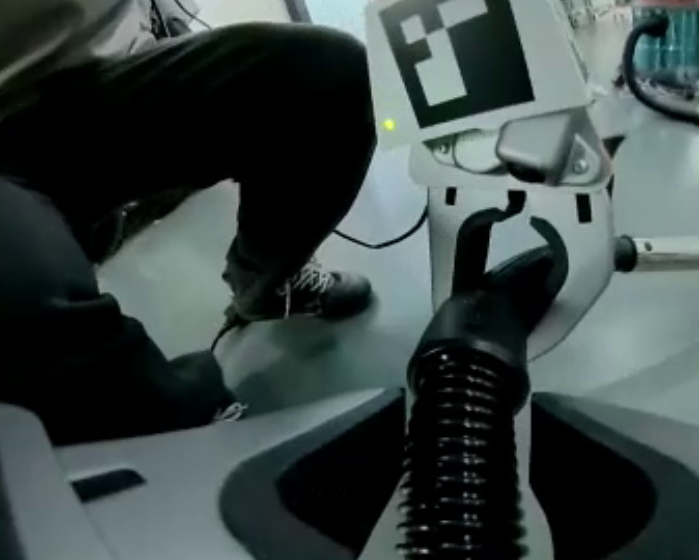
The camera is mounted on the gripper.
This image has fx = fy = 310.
Is the spot at (193, 202) nearer to the camera than the spot at (685, 401), or the other way round?
=> spot at (685, 401)
Which has more distance from the camera: the spot at (198, 204) or the spot at (656, 19)?
=> spot at (198, 204)
what is the distance from camera to the spot at (386, 225) minus the distance to the spot at (658, 293)
(in mm) Just the number.
=> 442
Work out how far the spot at (220, 225) is from the camera's viewpoint. (in mm) Just the number.
=> 1273
